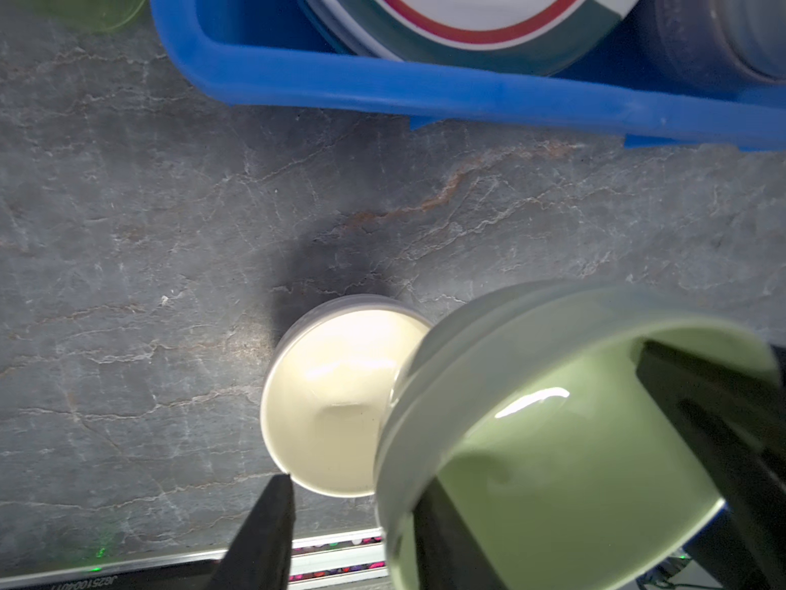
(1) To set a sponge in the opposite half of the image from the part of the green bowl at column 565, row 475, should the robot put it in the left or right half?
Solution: Left
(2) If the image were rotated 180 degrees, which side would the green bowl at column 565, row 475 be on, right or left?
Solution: Left
